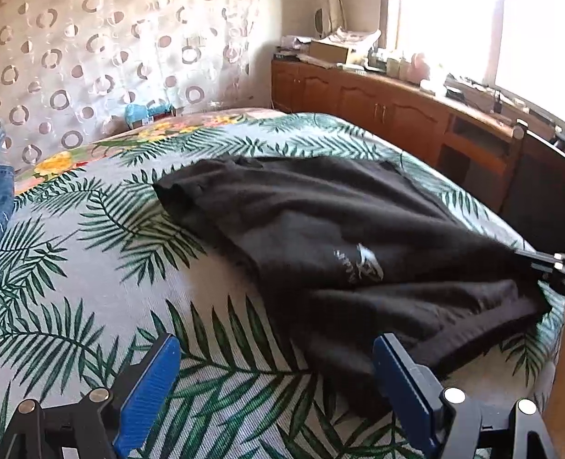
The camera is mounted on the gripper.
Input: How far off is point (132, 297) from point (253, 249)? (Unit: m)
Output: 0.085 metres
Input: How much more depth does point (108, 233) have than point (366, 279)? (Unit: m)
Output: 0.050 metres
Input: what depth is point (132, 297) at
(Unit: m)
Output: 0.160 metres
Input: Measure point (357, 439) to point (366, 279), straight line. (Unit: m)
Output: 0.089 metres
Input: Is it point (294, 352) or point (105, 216) that's closer to the camera?
Output: point (294, 352)
